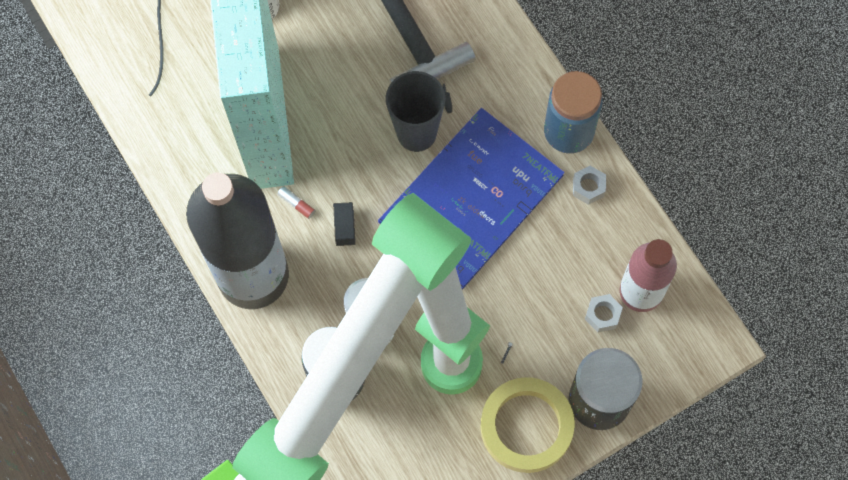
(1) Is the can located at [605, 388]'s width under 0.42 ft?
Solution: yes
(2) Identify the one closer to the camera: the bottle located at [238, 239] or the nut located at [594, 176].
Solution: the bottle
